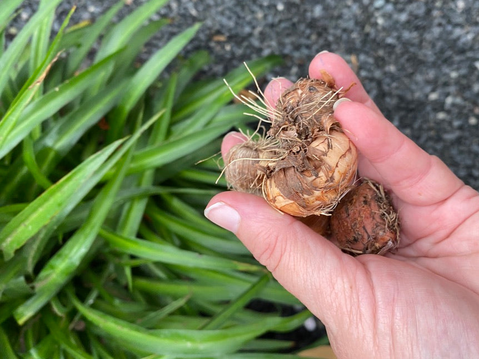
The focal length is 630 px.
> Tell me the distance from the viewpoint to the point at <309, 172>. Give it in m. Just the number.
0.203
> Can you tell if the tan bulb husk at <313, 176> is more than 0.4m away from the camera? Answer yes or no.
no
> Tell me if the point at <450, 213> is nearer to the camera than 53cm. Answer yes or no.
yes
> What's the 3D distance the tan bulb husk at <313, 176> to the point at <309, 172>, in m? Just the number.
0.002
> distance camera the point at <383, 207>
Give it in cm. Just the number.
22.9
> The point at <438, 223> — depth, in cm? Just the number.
23.3
